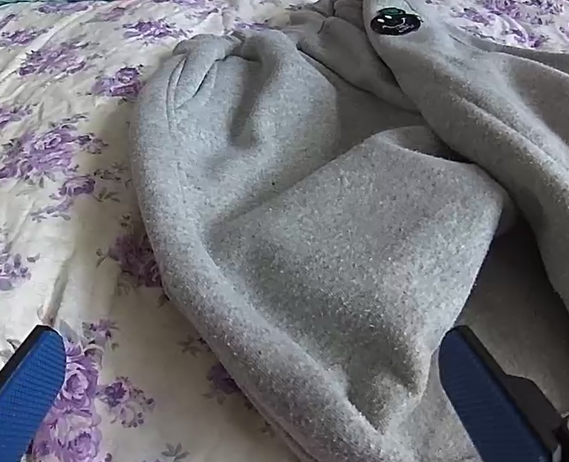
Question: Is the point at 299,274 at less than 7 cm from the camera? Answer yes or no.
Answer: No.

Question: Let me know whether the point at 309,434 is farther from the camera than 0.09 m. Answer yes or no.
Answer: Yes.

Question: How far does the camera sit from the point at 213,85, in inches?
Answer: It's about 11.7 in away.

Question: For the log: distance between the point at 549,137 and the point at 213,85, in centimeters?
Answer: Straight line: 21.3 cm.

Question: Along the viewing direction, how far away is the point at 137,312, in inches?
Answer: Roughly 7.7 in from the viewpoint.

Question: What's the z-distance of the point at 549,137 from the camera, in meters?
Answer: The depth is 0.200 m.

